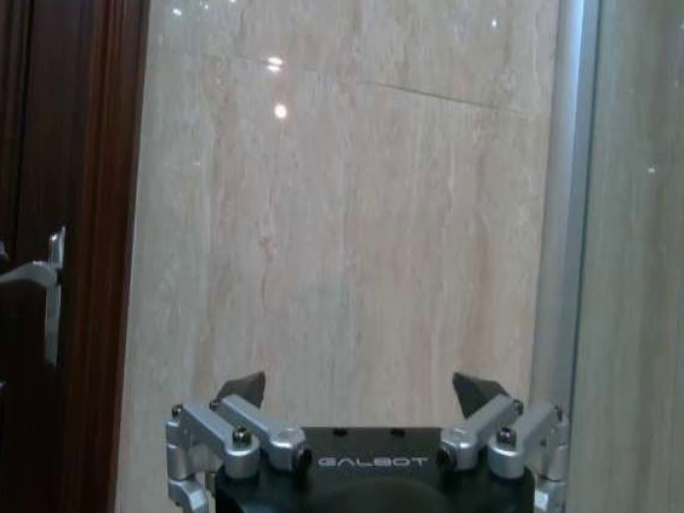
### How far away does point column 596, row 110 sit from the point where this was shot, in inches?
Approximately 18.7 in.

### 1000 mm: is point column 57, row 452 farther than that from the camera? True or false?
False.

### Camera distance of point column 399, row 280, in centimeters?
Approximately 48.8 cm.

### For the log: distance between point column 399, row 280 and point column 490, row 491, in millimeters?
Approximately 366 mm.

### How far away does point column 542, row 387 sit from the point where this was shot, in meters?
Approximately 0.493 m.

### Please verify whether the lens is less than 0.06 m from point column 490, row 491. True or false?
False.

